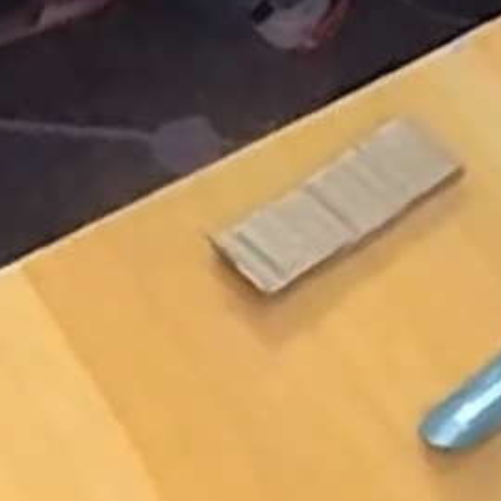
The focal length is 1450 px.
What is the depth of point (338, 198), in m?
0.47
